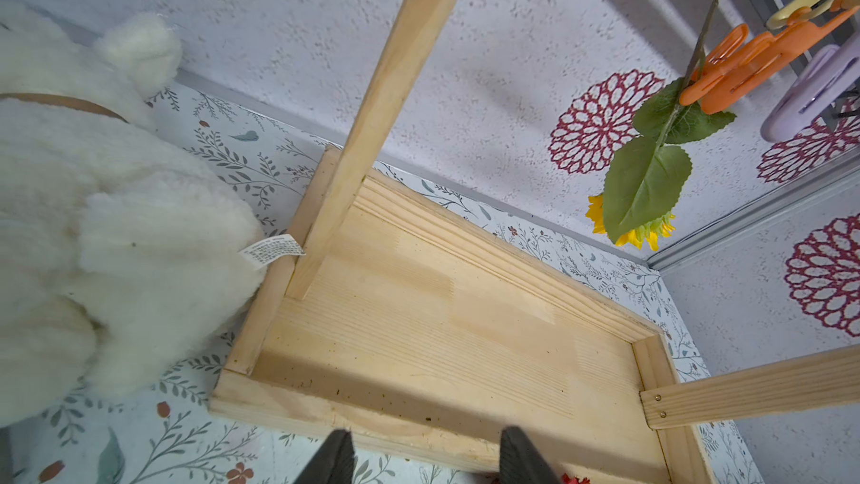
pre-approach fingertip alignment for the white plush toy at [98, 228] - left: 14.0 centimetres, up: 4.0 centimetres
gripper approach distance the white plush toy - 6.3 centimetres
